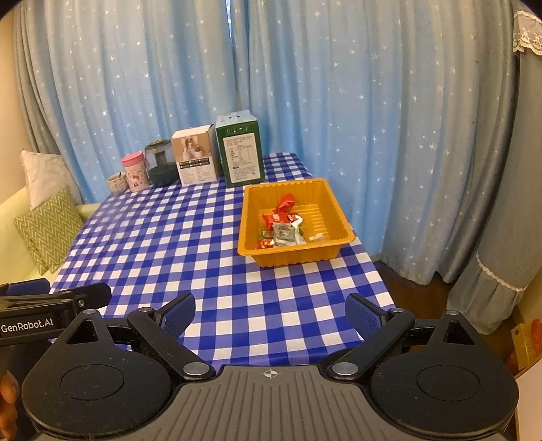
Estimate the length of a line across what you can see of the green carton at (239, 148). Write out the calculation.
Physical span ≈ 12.3 cm
Edges: (219, 151), (260, 145)
Apparent span = √((260 − 219)² + (151 − 145)²) = 41 px
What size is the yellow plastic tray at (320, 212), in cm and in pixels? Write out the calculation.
Physical span ≈ 21.1 cm
Edges: (240, 227), (344, 217)
Apparent span = √((344 − 240)² + (227 − 217)²) = 104 px
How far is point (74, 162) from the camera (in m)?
1.204
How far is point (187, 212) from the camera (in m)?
0.703
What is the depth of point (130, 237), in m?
0.632
